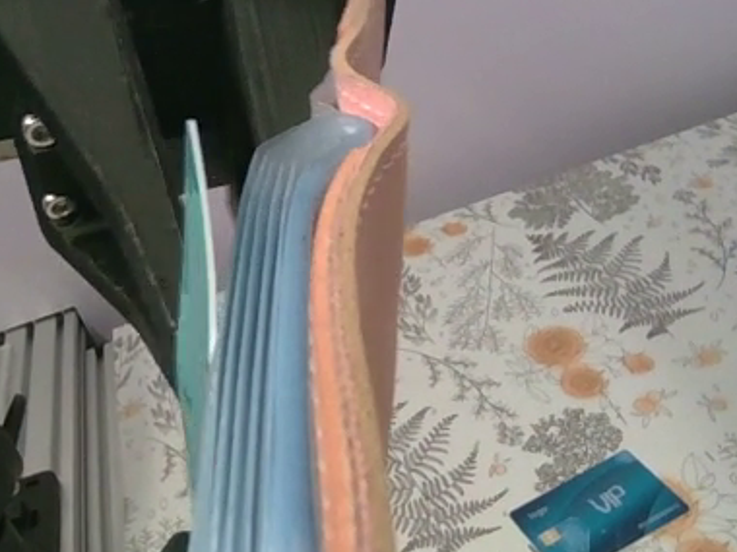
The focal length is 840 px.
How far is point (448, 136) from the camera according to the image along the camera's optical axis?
0.779 m

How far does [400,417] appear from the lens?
0.588m

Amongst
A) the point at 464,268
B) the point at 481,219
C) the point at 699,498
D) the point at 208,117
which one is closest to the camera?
the point at 208,117

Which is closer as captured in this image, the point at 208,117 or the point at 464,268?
the point at 208,117

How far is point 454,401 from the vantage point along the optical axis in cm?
58.9

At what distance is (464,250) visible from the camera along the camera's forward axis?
0.725 meters

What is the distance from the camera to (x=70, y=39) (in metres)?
0.128

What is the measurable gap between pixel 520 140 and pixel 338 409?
0.765 m

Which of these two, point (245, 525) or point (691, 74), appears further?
point (691, 74)

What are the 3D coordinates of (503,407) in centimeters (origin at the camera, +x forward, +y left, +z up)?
(57.7, -8.9, -8.9)

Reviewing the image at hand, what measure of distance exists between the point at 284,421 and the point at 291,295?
1.2 cm

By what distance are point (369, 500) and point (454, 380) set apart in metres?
0.551

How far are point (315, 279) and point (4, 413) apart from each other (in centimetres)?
67.5

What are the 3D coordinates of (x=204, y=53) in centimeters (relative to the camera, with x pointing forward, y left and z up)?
(16.1, 3.3, 4.4)

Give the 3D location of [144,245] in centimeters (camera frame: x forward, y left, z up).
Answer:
(12.1, 3.4, 0.5)

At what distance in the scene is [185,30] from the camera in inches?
6.15

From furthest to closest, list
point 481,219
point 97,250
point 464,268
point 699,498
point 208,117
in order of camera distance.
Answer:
point 481,219 > point 464,268 > point 699,498 > point 208,117 > point 97,250

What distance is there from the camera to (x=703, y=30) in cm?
79.8

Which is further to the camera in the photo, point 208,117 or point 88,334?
point 88,334

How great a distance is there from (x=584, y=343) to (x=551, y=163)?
268mm

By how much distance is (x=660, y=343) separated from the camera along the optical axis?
59.8cm

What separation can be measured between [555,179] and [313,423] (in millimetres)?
745

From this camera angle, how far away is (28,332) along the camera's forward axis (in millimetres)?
759
